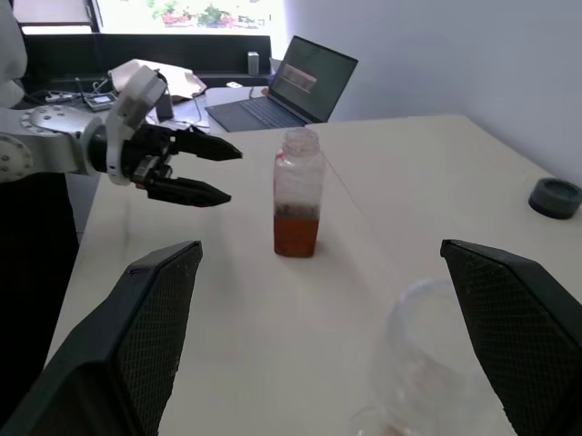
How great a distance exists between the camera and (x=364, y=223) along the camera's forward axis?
20.02 inches

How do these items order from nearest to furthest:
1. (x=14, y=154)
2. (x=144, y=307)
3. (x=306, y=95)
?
(x=144, y=307)
(x=14, y=154)
(x=306, y=95)

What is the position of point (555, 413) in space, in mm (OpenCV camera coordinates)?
(46, 34, 62)

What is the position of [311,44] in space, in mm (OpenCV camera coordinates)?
(72, -521, 1075)

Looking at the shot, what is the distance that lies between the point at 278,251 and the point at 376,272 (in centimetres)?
12.2

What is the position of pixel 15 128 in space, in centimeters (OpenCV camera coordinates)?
(-24.4, -8.0, 32.0)

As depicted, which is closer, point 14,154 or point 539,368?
point 539,368

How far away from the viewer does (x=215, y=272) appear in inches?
16.72

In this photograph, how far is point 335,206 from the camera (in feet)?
1.76

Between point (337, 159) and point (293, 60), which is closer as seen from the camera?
point (337, 159)

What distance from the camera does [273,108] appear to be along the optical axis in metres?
1.12

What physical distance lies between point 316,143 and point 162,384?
1.082 feet

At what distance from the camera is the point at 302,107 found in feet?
3.55

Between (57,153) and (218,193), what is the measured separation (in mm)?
153

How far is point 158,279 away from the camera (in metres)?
0.07

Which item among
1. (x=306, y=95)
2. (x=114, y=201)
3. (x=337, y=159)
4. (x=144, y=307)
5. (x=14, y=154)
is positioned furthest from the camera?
(x=306, y=95)

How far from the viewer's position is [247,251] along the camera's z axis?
45.4 cm

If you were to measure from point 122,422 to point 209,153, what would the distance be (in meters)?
0.36

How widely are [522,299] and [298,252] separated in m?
0.38

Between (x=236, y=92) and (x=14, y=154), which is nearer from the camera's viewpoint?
(x=14, y=154)

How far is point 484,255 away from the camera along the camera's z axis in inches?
3.24

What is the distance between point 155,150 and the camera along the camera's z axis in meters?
0.34
